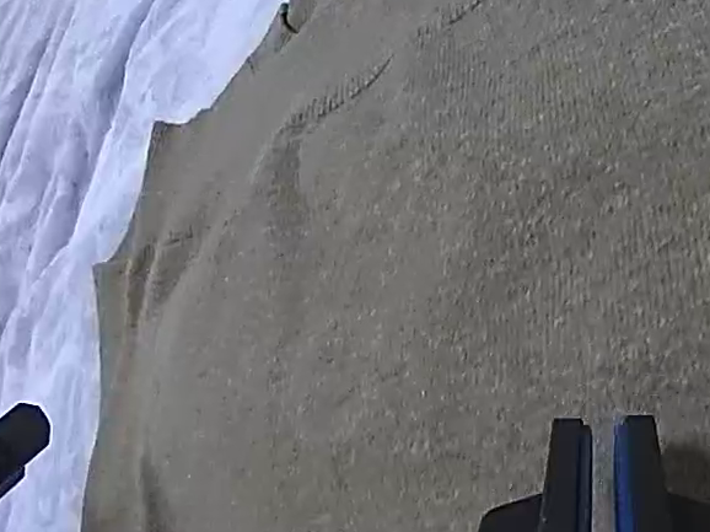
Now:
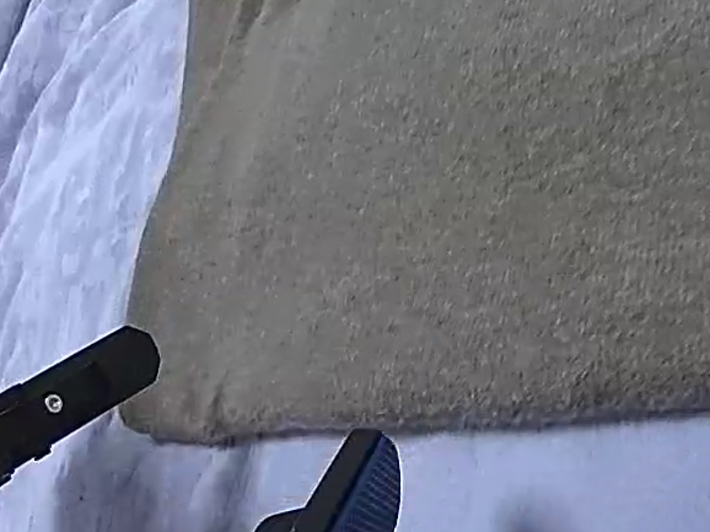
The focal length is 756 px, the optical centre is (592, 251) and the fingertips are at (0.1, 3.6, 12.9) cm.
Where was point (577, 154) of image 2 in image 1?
[324, 513]
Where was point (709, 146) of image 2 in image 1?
[398, 522]
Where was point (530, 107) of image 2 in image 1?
[290, 469]
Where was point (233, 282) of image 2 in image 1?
out of view
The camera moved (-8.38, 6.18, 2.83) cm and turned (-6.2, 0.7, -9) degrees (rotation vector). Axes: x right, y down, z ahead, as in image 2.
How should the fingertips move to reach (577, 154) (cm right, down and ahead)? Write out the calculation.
In image 1: (324, 513)
Lens distortion: too large to triangulate
Depth ≈ 17.3 cm
Right of the camera = (x - centre x) * depth / focal length = (577 - 592) * 17.3 / 756 = -0.3 cm
Down from the camera = (y - centre y) * depth / focal length = (154 - 251) * 17.3 / 756 = -2.2 cm
Offset = (right, down, depth) - fingertips = (-0.3, -2.2, 17.3) - (0.1, 3.6, 12.9) = (-0.4, -5.8, 4.4) cm
Is that point where the fingertips would close? no
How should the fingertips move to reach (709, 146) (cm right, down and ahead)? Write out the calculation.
In image 1: (398, 522)
Lens distortion: noticeable, but triangulation still works here
Corrected for the turn = (398, 522) rotated by (6.2, -0.7, 9) degrees = (361, 401)
Shift in x = 361 - 709 = -348 px
Pixels from centre = 361 - 592 = -231 px
Depth = (focal length * move right - pixels from centre * move ahead) / shift = (756 * (-8.38) - (-231) * 2.83) / (-348) = (-6335.28 - (-653.73)) / (-348) = -5681.55 / (-348) = 16.3 cm
Right of the camera = (x - centre x) * depth / focal length = (709 - 592) * 16.3 / 756 = 2.5 cm
Down from the camera = (y - centre y) * depth / focal length = (146 - 251) * 16.3 / 756 = -2.3 cm
Offset = (right, down, depth) - fingertips = (2.5, -2.3, 16.3) - (0.1, 3.6, 12.9) = (2.4, -5.9, 3.4) cm
Is that point where the fingertips would close? no
